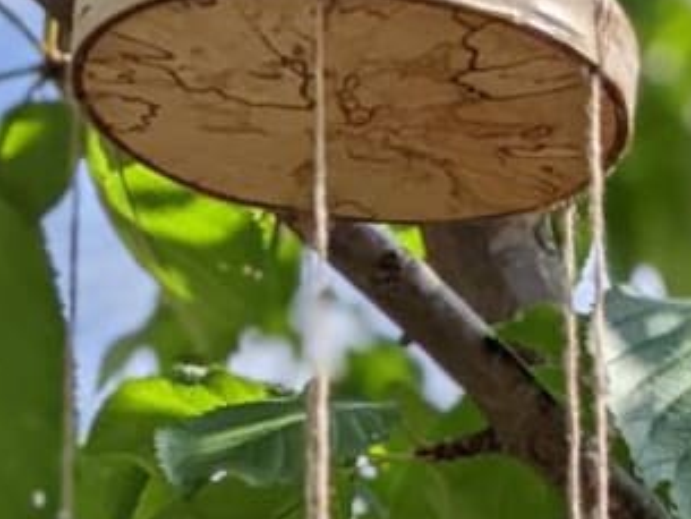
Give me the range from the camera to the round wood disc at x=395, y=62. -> roughly 72.2 cm
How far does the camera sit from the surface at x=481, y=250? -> roughly 89.0 cm
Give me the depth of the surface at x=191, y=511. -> roughly 76.9 cm
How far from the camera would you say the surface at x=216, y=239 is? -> roughly 87.5 cm
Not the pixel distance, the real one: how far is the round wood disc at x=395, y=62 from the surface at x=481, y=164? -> roughly 4.3 cm
